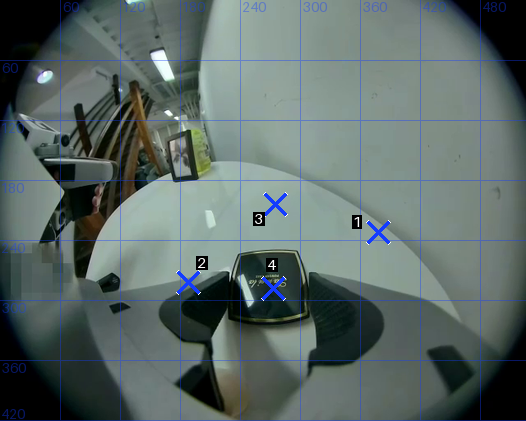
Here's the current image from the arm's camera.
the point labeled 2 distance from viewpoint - 0.051 m
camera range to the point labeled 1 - 0.147 m
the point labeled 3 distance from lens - 0.222 m
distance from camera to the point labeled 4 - 0.083 m
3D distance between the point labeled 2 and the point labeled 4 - 0.058 m
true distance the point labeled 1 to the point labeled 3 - 0.172 m
